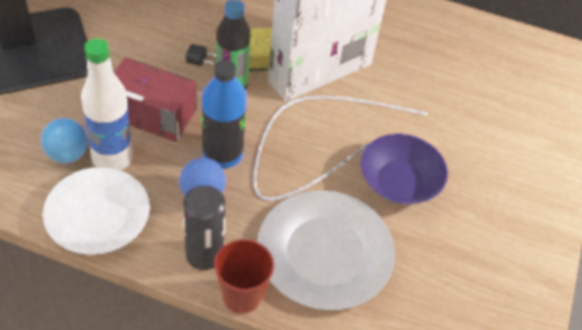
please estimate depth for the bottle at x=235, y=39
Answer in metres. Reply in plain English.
1.22 meters from the camera.
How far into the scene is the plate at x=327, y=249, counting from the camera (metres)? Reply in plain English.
About 1.15 meters from the camera.
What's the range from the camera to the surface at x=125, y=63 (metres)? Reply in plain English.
The surface at x=125, y=63 sits about 1.25 meters away.
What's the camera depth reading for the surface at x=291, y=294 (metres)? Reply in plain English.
I'd say 1.10 meters.
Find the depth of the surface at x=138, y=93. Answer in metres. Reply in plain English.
1.22 meters from the camera.
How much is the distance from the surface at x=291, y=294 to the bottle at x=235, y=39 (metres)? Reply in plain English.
They're about 0.39 meters apart.
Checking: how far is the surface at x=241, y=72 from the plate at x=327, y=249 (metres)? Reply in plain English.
Approximately 0.32 meters.
